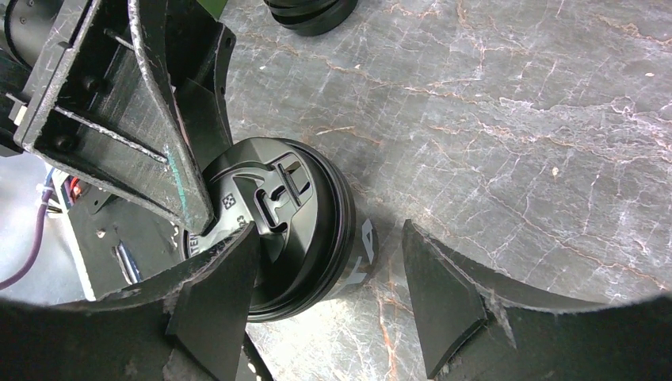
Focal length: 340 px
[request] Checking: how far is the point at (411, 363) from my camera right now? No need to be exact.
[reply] 20 cm.
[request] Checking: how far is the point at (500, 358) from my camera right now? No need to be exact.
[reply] 6 cm.
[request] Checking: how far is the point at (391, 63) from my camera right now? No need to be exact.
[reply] 27 cm.
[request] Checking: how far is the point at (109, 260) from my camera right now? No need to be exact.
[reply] 35 cm.
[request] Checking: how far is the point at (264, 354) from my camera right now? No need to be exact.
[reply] 25 cm.
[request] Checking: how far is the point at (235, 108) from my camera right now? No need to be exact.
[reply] 34 cm.
